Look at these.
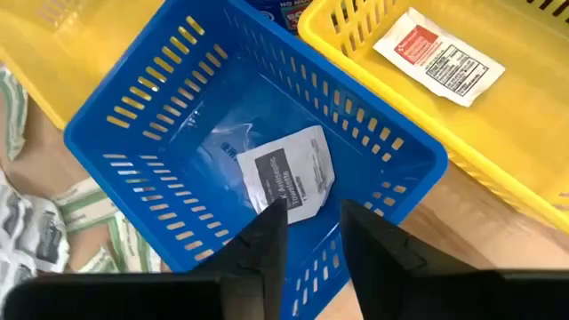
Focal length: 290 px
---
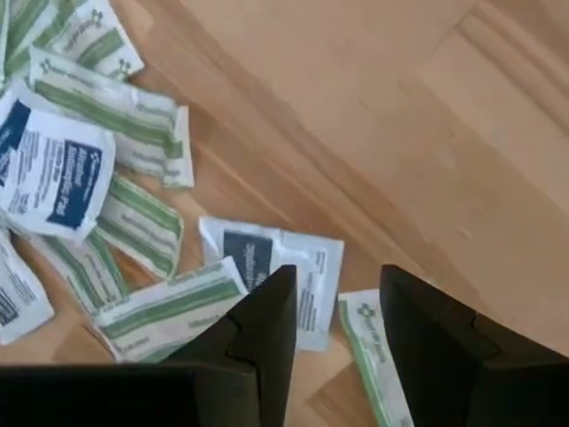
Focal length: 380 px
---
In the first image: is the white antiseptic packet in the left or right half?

Right.

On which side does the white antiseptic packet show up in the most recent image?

Left.

